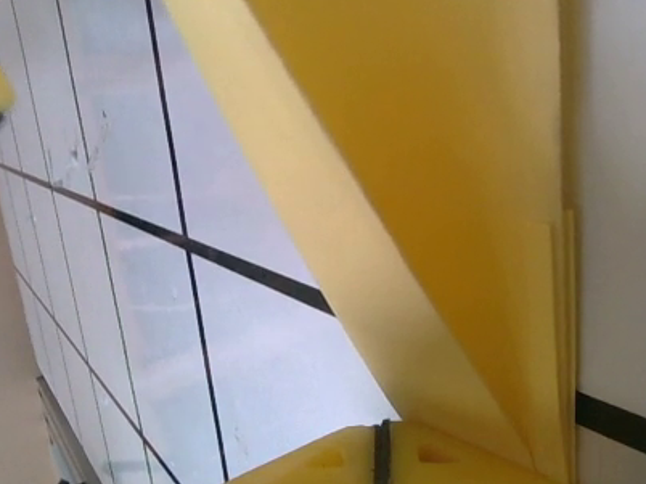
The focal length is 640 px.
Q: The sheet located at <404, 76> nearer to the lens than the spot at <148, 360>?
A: yes
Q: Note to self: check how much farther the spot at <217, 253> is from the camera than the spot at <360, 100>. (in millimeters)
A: ~77 mm
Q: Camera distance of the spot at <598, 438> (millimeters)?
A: ~66 mm
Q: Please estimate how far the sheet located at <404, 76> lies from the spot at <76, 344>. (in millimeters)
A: ~359 mm
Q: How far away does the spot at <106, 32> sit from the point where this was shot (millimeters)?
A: ~190 mm
